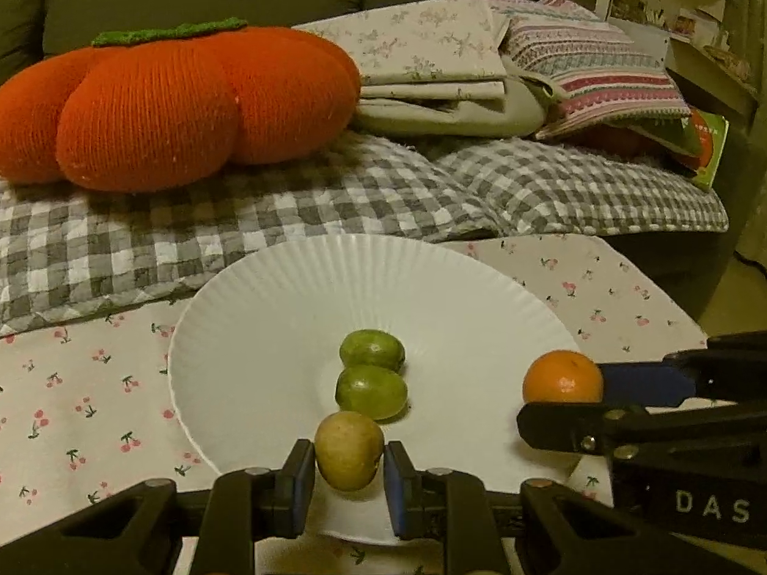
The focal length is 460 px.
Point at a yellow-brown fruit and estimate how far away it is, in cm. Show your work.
Location: (349, 450)
Edges: (334, 488), (358, 413)
Size in pixels = √((358 − 334)² + (488 − 413)²) = 79 px
True size ≈ 2.6 cm
Distance = focal length × true size ÷ size in pixels = 460 × 2.6 ÷ 79 = 15.1 cm
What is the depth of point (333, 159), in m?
0.37
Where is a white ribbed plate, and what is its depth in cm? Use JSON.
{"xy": [295, 300], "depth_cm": 26.3}
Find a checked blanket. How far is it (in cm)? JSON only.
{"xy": [20, 239], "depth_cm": 24.6}
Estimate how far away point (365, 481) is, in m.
0.14
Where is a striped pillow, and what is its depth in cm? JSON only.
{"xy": [588, 74], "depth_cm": 46.7}
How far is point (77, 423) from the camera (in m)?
0.20
